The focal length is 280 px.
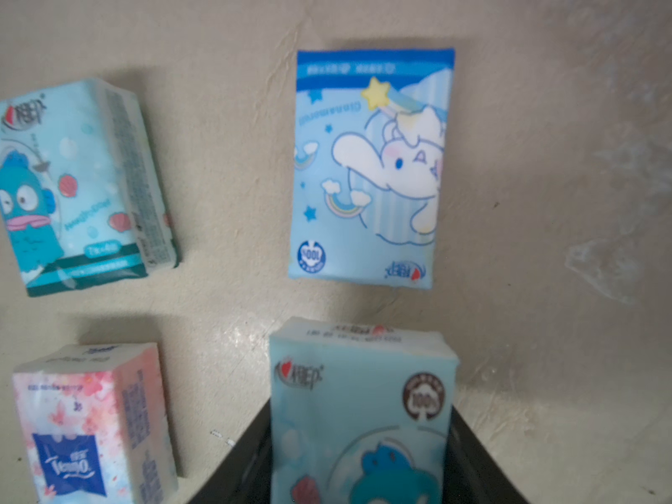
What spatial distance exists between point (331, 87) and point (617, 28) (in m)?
0.109

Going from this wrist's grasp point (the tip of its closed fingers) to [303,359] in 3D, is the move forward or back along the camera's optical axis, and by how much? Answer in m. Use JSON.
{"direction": "back", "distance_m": 0.022}

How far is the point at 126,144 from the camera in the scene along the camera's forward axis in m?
0.125

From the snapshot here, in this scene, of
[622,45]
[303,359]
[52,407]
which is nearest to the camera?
[303,359]

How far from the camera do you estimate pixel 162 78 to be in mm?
135

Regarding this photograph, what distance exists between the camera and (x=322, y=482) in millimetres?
75

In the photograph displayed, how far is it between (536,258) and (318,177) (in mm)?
94

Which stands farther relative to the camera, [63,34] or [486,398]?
[63,34]

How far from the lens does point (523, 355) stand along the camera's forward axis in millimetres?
117

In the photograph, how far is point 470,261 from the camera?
117mm

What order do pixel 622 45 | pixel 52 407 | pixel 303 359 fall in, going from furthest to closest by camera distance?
1. pixel 52 407
2. pixel 622 45
3. pixel 303 359

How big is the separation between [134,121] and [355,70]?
0.336 feet

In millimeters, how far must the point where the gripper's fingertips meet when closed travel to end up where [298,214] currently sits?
66

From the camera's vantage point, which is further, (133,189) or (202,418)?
(202,418)

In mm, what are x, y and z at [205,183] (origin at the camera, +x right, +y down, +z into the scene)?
(-60, -30, 137)

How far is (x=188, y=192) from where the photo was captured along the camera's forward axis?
0.139m

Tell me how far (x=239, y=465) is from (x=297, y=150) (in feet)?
0.281

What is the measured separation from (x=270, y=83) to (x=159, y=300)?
0.112 meters

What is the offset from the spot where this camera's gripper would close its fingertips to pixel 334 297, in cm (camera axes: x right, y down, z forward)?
(-0.8, -3.0, 3.6)

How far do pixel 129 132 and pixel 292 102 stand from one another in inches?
2.77

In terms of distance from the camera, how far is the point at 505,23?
10.3cm

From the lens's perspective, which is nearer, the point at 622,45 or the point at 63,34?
the point at 622,45

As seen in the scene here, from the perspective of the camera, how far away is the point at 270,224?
0.437ft

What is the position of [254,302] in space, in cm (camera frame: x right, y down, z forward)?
(-3.9, 2.3, 14.0)

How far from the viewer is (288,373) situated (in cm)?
7.4

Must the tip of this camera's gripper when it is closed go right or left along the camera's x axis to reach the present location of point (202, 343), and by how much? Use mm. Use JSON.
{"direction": "left", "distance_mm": 75}

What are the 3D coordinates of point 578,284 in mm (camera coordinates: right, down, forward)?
(100, 12, 109)
